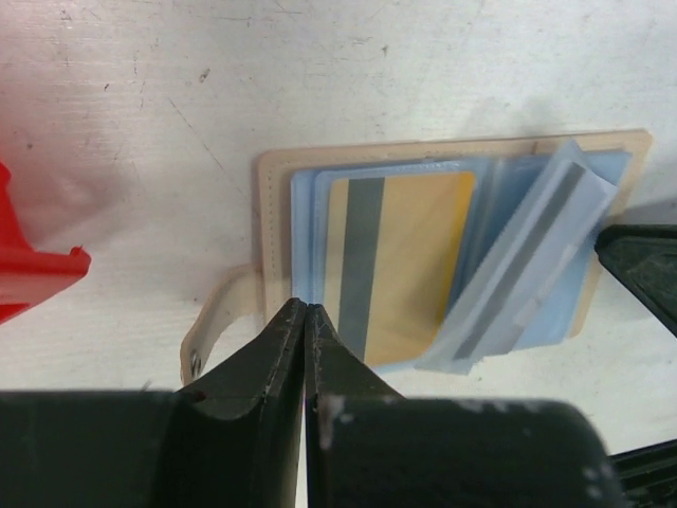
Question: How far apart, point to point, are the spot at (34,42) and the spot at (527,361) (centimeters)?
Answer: 25.0 cm

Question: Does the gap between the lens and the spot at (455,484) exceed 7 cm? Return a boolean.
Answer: false

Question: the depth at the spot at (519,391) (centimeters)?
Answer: 26.0 cm

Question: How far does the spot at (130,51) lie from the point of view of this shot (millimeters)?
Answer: 120 mm

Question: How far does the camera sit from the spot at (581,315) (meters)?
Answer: 0.238 m

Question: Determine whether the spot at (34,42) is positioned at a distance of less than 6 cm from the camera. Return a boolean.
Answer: false

